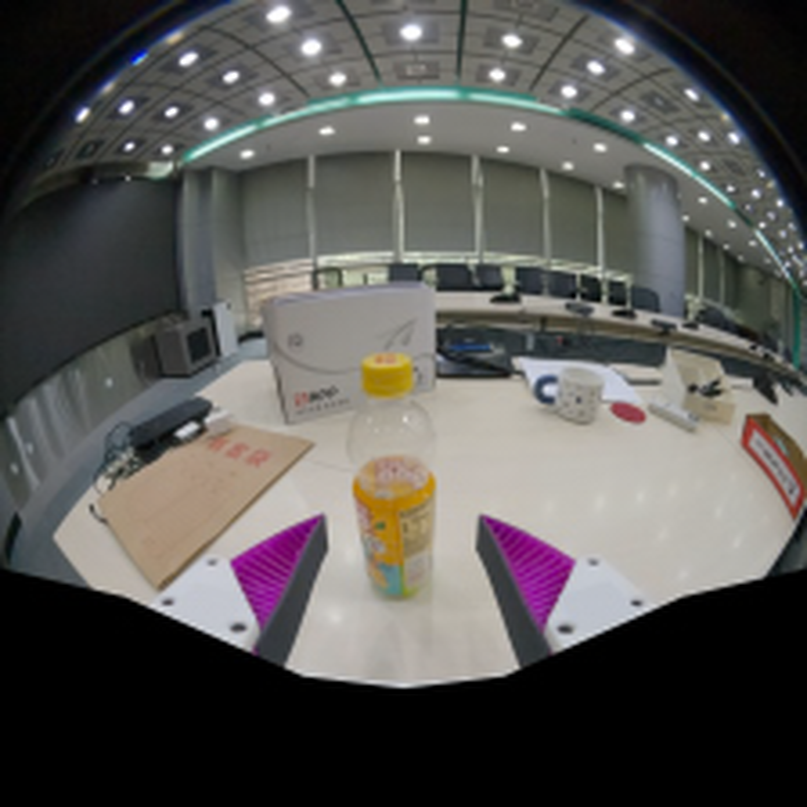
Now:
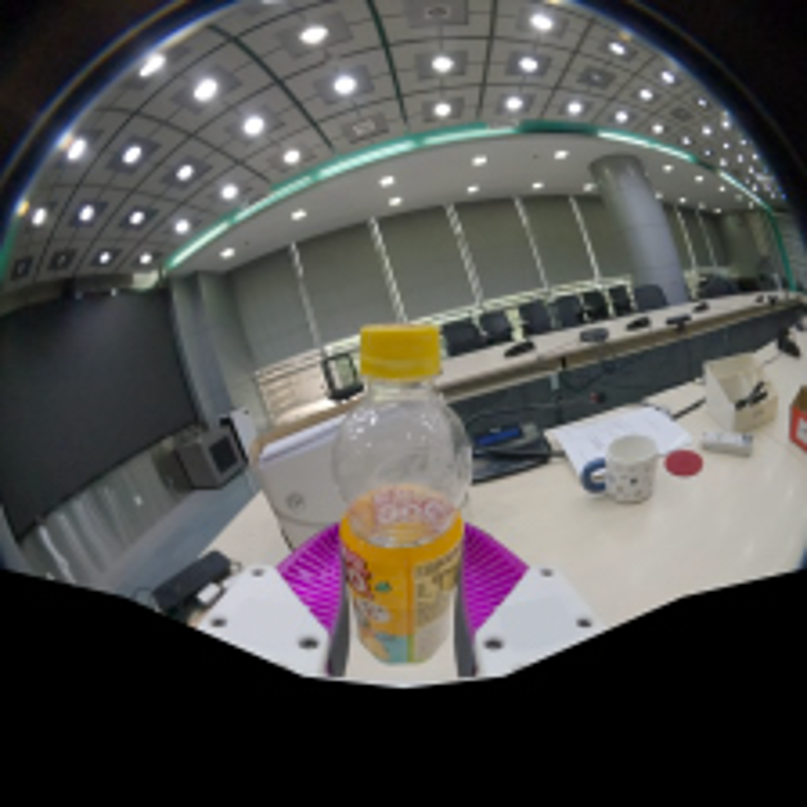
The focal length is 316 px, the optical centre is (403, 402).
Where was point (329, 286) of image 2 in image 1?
[337, 202]
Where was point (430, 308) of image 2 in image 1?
[430, 245]
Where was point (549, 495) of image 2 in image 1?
[504, 398]
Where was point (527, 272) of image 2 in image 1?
[533, 239]
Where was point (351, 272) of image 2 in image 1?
[362, 193]
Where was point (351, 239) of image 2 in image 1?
[370, 164]
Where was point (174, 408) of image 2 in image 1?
[160, 295]
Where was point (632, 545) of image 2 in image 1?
[569, 447]
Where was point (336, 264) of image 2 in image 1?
[349, 184]
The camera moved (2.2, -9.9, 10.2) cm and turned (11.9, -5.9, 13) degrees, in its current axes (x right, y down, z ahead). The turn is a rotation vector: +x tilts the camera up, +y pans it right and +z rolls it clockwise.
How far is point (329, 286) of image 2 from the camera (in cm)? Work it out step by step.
Match in image 1: (337, 202)
Lens distortion: too large to triangulate
Depth by eye ≈ 482.9 cm
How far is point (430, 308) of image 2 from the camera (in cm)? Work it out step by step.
Match in image 1: (430, 245)
Lens distortion: too large to triangulate
Depth by eye ≈ 505.2 cm
